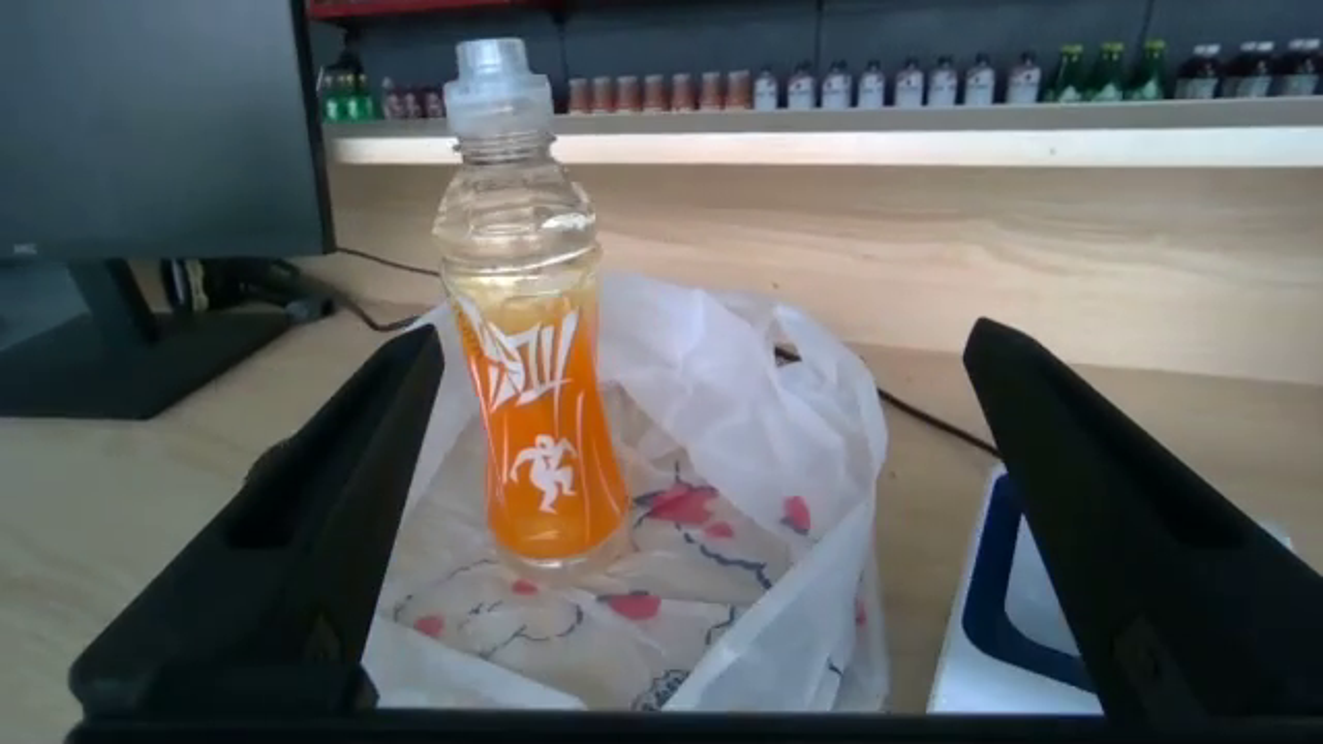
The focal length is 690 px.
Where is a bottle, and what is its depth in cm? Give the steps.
Position in the image: (517, 220)
Edges: (455, 320), (595, 293)
Span in pixels = √((595 - 455)² + (320 - 293)²) = 143 px
Real span ≈ 5.8 cm
Depth = focal length × real span / span in pixels = 690 × 5.8 / 143 = 28.0 cm
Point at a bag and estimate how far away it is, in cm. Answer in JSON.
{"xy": [765, 556], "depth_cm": 33.7}
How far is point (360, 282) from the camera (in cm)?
69.5
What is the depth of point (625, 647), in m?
0.293
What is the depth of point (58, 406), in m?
0.531
